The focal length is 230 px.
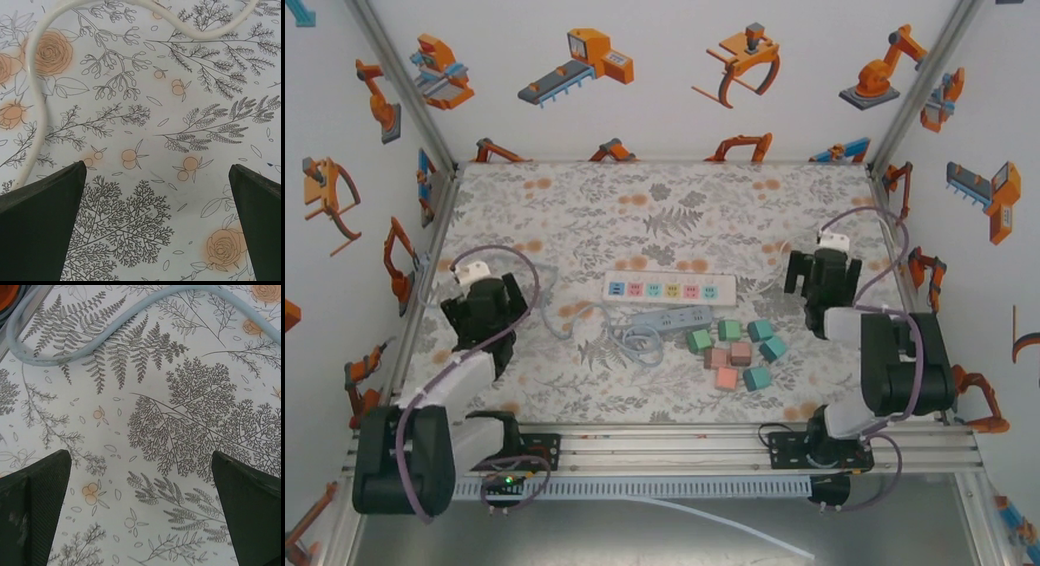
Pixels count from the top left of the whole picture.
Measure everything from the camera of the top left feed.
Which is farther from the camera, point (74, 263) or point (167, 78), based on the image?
point (167, 78)

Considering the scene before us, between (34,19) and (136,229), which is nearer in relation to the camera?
(136,229)

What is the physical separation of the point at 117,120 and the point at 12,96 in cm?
8.1

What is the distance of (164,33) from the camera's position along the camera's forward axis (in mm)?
193

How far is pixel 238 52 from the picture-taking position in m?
0.193

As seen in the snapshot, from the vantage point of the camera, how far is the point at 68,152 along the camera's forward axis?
0.175 m

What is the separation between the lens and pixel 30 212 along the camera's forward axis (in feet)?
0.299

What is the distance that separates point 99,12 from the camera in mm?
194

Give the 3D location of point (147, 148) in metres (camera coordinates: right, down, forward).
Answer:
(0.006, 0.006, 0.178)

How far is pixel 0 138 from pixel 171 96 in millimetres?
132

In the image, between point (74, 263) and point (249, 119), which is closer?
point (74, 263)

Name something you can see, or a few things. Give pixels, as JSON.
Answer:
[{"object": "white cable", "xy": [36, 105]}]

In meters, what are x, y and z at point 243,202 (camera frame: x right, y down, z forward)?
(0.056, 0.034, 0.122)

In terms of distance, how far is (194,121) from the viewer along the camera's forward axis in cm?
18.2

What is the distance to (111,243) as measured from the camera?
166mm

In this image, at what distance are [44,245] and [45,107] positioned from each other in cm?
10.9

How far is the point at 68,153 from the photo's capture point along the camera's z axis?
17.5cm
